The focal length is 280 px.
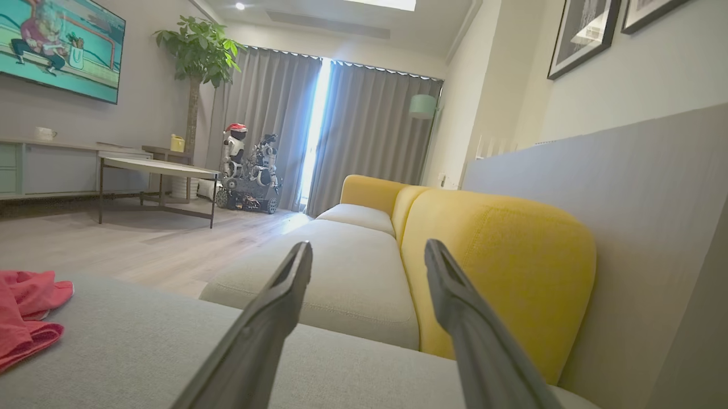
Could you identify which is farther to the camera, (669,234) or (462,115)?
(462,115)

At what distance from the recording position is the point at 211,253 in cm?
178.7

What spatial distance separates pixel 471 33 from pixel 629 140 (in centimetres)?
248.7

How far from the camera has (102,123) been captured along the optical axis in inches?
93.02

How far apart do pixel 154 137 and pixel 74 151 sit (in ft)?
3.86

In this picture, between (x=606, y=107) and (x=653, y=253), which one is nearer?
(x=653, y=253)

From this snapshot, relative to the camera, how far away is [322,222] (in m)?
1.59

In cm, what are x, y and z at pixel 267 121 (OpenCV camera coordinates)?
(-132.1, -144.0, 381.8)

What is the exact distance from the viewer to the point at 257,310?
0.08m

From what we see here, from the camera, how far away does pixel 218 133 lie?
151.45 inches

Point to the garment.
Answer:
[25,318]

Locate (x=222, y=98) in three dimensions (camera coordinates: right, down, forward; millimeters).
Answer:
(-1947, -1771, 3815)

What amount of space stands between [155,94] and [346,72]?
7.331 ft

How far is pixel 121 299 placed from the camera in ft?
1.55

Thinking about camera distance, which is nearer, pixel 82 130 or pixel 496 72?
pixel 496 72

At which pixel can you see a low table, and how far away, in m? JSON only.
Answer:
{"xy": [153, 168], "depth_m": 1.932}

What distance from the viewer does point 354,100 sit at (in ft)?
12.30

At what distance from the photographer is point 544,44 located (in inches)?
64.86

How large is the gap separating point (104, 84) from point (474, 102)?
2.98 meters
